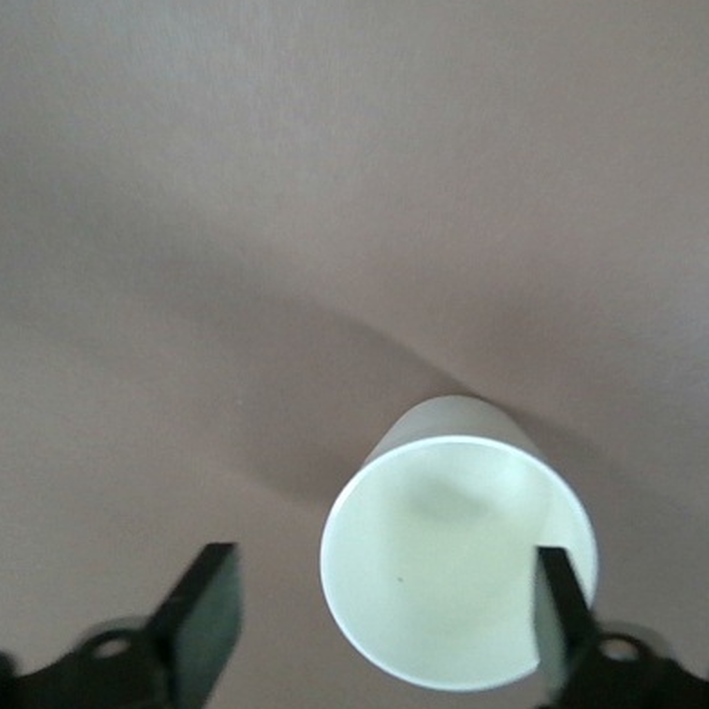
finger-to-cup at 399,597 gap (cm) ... 6.5
